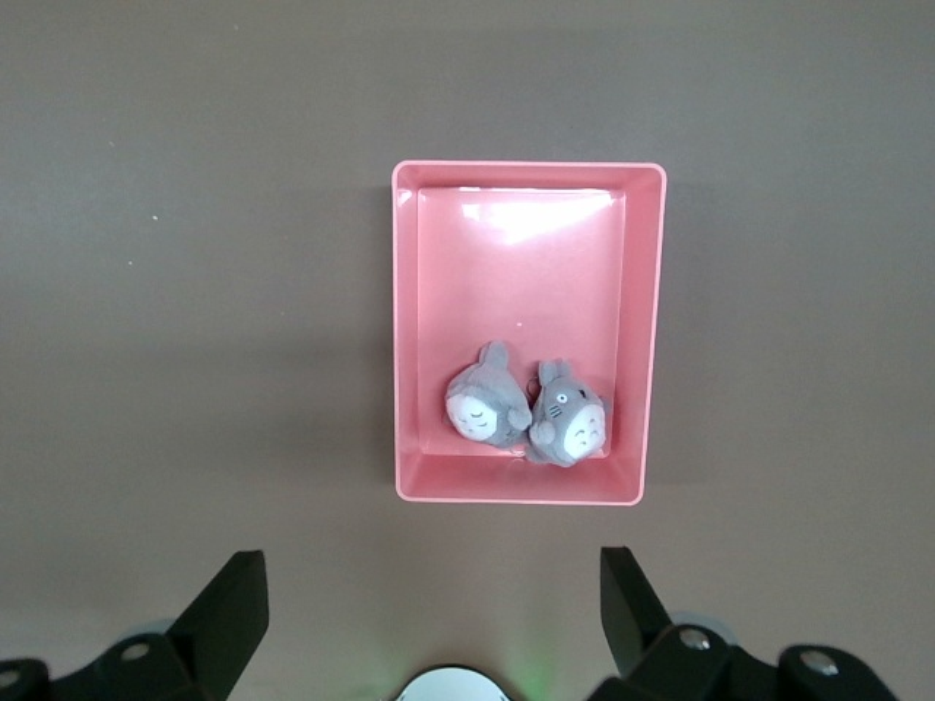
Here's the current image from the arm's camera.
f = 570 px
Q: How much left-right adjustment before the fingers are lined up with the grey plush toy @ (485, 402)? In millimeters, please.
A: My estimate is 29 mm right.
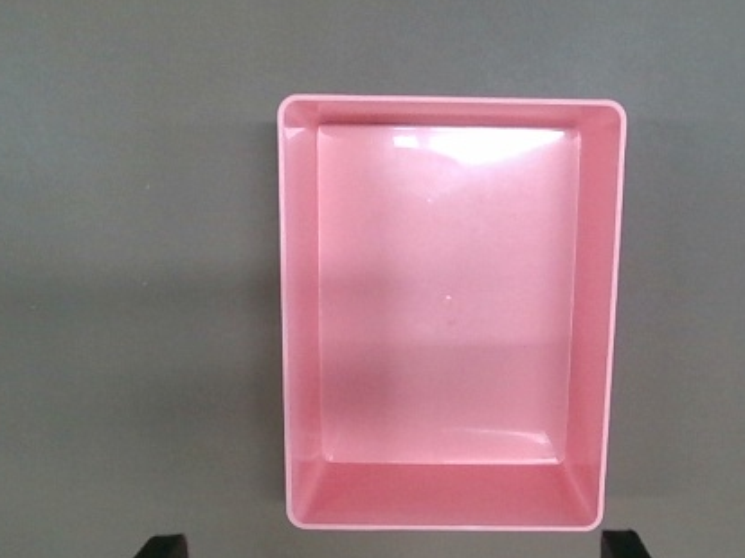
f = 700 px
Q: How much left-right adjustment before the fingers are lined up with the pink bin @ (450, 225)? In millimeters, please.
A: My estimate is 23 mm right.
